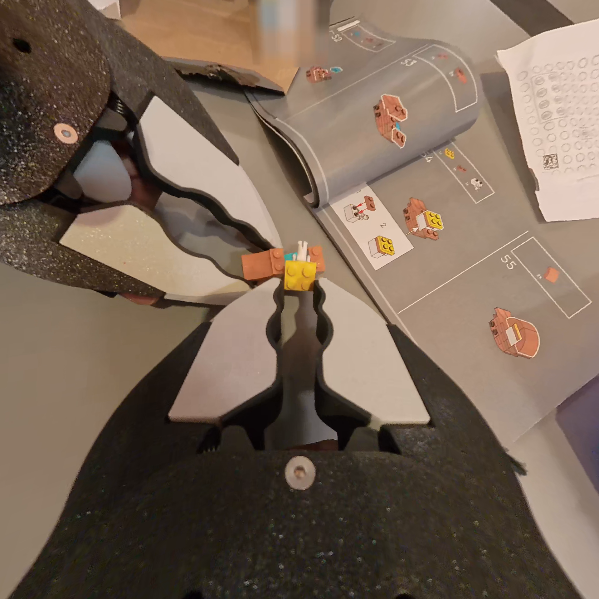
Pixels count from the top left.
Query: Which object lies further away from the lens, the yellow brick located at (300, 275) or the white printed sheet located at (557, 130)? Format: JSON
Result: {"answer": "white printed sheet"}
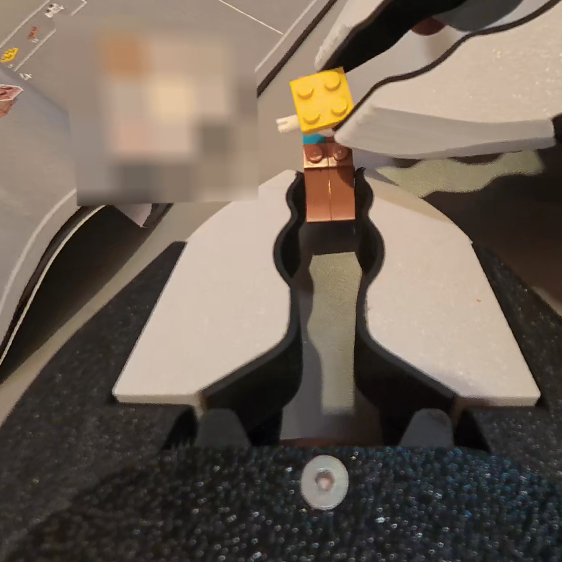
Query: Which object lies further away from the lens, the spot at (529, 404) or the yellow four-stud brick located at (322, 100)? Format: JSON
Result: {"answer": "yellow four-stud brick located at (322, 100)"}
